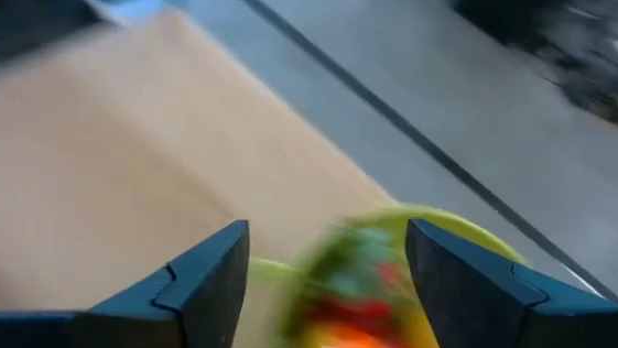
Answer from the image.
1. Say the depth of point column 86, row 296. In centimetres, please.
17.6 centimetres
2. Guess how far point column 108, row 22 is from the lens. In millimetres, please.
317 millimetres
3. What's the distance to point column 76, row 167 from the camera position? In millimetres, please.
204 millimetres
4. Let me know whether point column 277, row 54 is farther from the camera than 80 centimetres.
yes
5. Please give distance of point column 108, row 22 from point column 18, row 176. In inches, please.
7.3 inches
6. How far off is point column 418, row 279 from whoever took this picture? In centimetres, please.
9.8 centimetres
